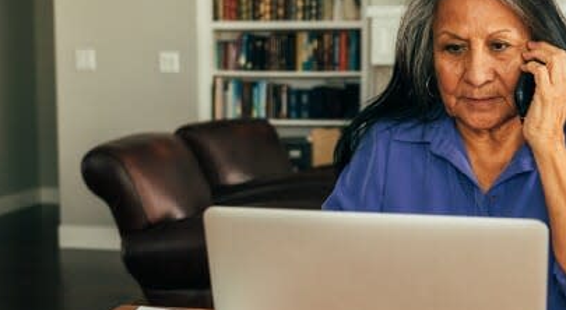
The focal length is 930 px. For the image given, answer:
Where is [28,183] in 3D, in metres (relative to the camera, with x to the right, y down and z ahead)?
(-2.08, 0.23, 7.58)

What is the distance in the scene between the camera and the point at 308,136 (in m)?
6.04

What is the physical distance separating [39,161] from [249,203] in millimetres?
4160

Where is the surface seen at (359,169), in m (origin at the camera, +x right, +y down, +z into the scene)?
(0.14, 0.03, 1.70)

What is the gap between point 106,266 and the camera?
526cm

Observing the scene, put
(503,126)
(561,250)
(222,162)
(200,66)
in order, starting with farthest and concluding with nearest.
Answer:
1. (200,66)
2. (222,162)
3. (503,126)
4. (561,250)

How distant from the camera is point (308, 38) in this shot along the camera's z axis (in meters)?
5.88

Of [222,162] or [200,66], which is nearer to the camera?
[222,162]

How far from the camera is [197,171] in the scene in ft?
13.0

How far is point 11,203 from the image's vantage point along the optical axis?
731cm

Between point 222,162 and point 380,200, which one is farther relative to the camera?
point 222,162

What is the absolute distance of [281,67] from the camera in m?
5.94

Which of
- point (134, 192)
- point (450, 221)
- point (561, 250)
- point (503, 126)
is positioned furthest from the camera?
point (134, 192)

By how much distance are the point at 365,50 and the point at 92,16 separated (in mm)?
1729

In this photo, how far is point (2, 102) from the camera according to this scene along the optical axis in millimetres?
7198

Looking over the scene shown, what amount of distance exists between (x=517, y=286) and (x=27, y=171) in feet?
23.2

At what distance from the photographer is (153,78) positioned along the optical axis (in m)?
5.80

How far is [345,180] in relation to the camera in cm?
171

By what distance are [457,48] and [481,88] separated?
0.25 ft

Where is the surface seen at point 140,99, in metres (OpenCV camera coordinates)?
(-0.89, -0.35, 5.83)

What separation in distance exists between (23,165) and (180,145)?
3.99 metres

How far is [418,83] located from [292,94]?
4251 mm
